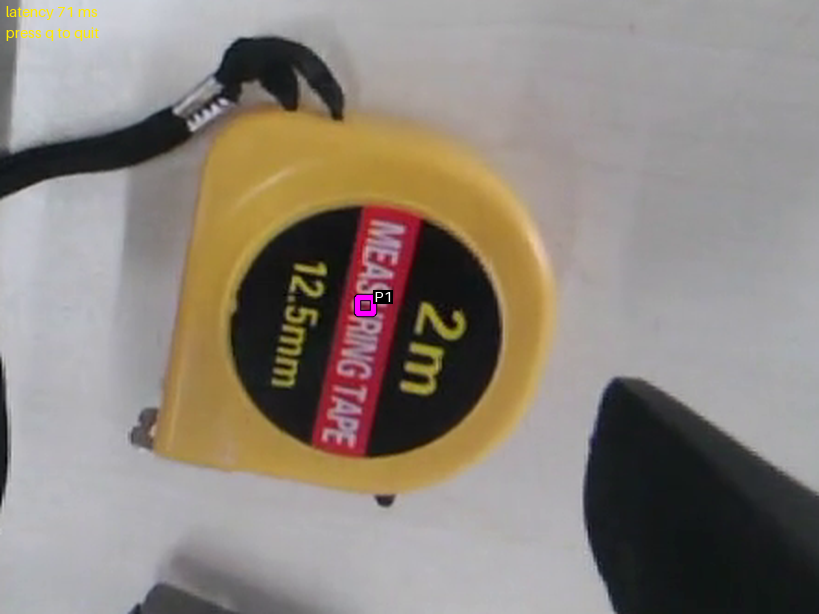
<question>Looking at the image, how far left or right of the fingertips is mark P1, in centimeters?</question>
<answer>right 1.1 centimetres</answer>
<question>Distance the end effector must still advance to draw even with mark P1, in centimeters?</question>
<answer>2.0 centimetres</answer>
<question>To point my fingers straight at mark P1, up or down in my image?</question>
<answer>up</answer>
